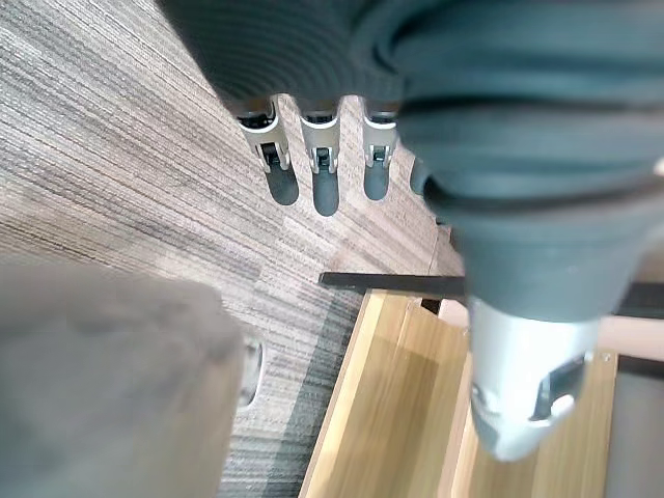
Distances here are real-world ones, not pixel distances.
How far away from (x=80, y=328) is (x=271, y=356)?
34.2 cm

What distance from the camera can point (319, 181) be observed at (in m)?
0.15

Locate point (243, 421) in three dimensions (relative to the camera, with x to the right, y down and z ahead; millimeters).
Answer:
(-130, 219, 419)

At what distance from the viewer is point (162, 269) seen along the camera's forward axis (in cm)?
36.2

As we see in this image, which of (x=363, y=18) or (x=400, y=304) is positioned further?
(x=400, y=304)

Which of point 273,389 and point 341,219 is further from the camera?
point 341,219

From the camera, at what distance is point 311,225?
499 mm

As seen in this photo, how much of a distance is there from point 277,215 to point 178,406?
0.36 metres

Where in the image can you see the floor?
(115, 156)

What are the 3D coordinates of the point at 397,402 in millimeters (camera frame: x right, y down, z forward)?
(82, 209, 454)

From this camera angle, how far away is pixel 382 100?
6.1 cm

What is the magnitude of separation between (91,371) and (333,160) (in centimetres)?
12.0

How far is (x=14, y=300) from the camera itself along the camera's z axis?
0.391 ft

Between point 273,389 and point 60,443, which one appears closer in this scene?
point 60,443

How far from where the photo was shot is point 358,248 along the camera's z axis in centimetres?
56.5

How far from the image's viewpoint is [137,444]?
11.1cm

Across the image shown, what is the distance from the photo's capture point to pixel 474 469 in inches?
10.78

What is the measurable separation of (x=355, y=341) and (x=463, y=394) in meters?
0.16
